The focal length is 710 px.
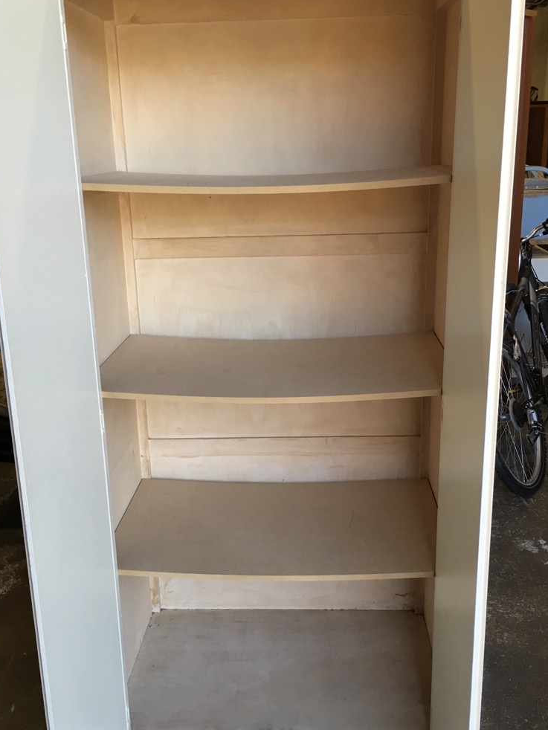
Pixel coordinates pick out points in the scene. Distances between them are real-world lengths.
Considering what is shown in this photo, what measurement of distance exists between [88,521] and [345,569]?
1.99 ft

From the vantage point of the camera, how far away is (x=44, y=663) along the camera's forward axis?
4.22ft

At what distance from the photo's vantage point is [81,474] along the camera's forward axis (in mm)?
1466

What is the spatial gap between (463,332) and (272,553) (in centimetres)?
73

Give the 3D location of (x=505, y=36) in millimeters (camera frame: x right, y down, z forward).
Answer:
(344, -488, 1081)

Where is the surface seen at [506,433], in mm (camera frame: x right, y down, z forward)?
(1127, 330, 3436)

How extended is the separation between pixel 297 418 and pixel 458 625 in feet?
2.62

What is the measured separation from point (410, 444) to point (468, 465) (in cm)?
70

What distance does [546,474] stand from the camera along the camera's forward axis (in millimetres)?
3616

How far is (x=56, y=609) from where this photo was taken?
4.37ft

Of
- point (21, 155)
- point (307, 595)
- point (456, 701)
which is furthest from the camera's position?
point (307, 595)

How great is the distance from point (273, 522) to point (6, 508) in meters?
1.97

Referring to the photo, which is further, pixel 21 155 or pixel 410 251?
pixel 410 251

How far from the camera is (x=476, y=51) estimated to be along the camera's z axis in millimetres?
1270

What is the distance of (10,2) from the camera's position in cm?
116

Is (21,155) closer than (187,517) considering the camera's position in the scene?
Yes

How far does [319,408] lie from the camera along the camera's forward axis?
2062mm

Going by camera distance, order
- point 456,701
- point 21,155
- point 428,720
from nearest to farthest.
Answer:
point 21,155 < point 456,701 < point 428,720

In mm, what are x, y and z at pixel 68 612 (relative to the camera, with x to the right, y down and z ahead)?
(-406, 489, 1386)

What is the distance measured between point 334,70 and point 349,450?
1021 millimetres

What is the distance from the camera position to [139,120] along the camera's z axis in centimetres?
183

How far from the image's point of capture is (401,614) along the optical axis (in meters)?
2.18

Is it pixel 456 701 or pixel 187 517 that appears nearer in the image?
pixel 456 701
